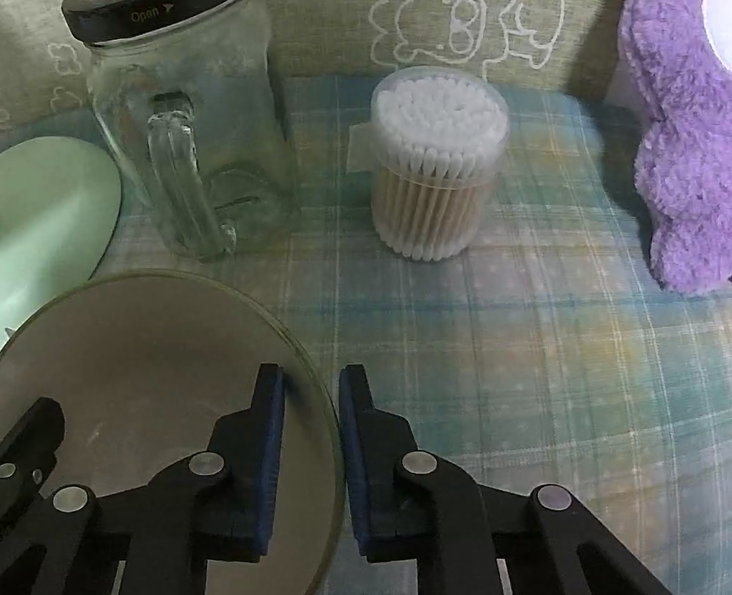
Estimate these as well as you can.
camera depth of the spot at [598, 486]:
0.161 meters
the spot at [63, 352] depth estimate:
0.128 meters
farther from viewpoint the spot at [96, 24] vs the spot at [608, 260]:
the spot at [608, 260]
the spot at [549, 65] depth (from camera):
0.254 meters
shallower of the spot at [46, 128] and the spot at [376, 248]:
the spot at [376, 248]
